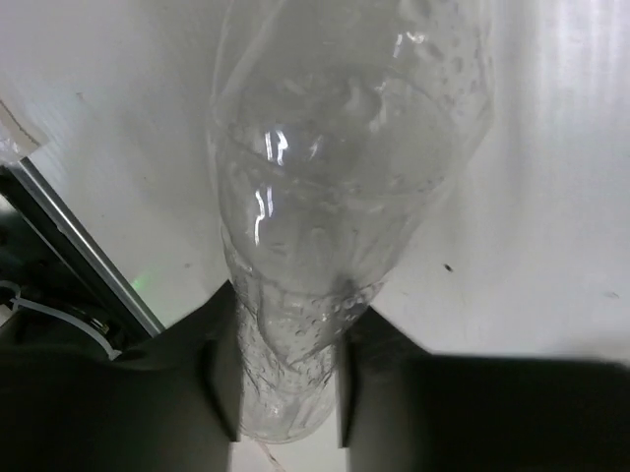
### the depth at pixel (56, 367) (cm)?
4 cm

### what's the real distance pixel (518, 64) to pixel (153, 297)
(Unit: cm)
21 cm

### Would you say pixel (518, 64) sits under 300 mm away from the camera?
yes

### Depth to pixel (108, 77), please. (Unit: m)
0.14 m

